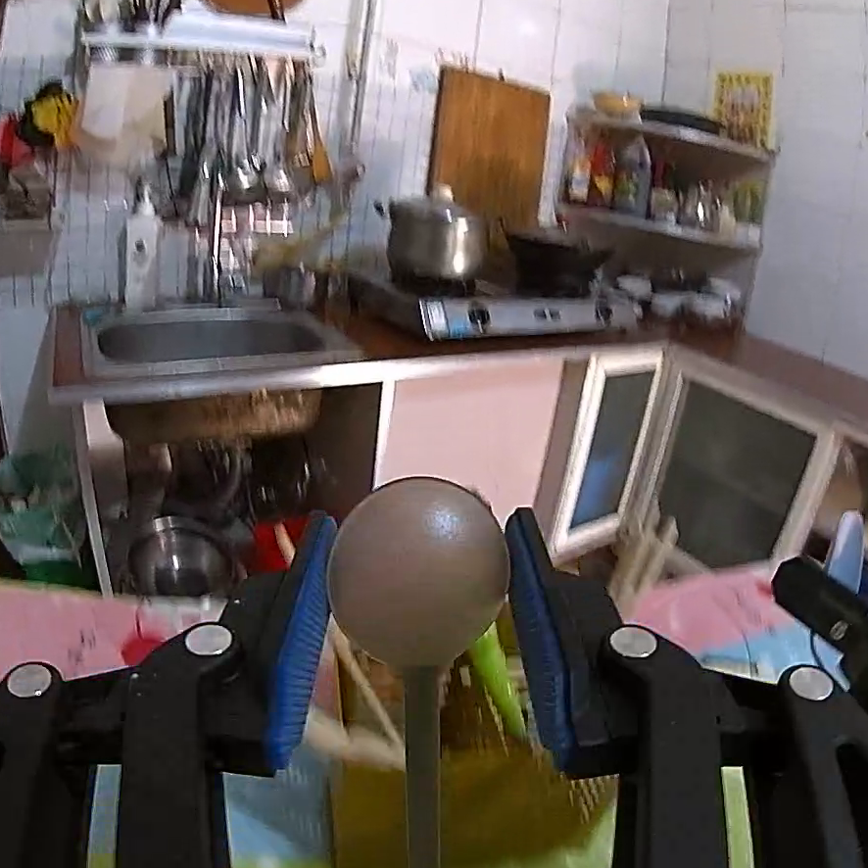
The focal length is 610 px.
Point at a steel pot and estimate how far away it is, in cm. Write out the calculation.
Position in the image: (435, 238)
Opposite edges: (390, 233), (487, 233)
Size in the image = 487 - 390 = 97 px
Actual size: about 22.3 cm
Distance from the camera = focal length * actual size / size in the image = 610 * 22.3 / 97 = 140.2 cm
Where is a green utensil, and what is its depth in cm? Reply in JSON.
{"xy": [498, 679], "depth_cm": 27.6}
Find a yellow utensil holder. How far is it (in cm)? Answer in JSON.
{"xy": [468, 813], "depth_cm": 23.7}
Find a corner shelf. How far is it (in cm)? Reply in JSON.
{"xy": [674, 179], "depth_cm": 192.0}
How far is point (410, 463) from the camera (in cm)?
132.6
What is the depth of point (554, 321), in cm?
142.9
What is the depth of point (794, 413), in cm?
130.8
